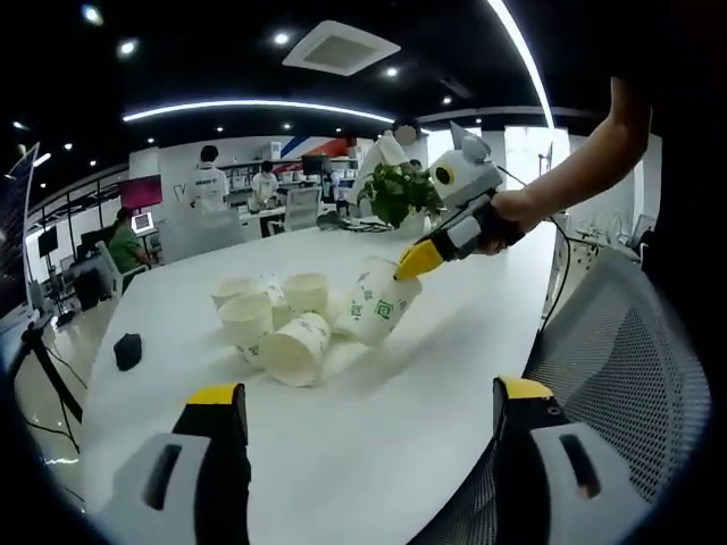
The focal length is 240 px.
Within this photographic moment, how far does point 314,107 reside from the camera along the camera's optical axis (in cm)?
348.5

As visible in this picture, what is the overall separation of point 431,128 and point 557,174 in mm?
6398

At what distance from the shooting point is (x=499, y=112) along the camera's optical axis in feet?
12.212

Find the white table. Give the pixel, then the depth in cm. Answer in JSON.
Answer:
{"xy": [376, 454], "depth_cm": 17.1}

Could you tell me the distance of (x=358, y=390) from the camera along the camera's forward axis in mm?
252

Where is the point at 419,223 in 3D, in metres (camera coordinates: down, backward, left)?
(-0.198, -0.945, -0.207)

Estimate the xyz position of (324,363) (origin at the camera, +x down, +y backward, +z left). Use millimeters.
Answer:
(120, -296, 58)

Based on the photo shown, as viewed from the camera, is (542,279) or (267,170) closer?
(542,279)

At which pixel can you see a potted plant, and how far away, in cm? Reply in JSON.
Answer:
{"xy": [398, 190], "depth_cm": 82.8}

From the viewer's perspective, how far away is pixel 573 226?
338.3 cm

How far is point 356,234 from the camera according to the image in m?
1.073

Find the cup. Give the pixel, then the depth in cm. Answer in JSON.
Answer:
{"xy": [381, 301], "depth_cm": 24.4}

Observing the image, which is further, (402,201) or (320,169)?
(320,169)

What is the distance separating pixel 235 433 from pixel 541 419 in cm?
11.1

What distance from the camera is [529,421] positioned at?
0.060m

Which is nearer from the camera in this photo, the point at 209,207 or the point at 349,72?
the point at 209,207

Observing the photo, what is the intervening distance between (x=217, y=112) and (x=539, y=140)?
666.0cm

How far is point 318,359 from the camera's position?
250 mm

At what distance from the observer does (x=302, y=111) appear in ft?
13.872

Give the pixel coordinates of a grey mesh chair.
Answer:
[626, 352]

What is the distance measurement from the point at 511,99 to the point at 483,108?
2.595ft
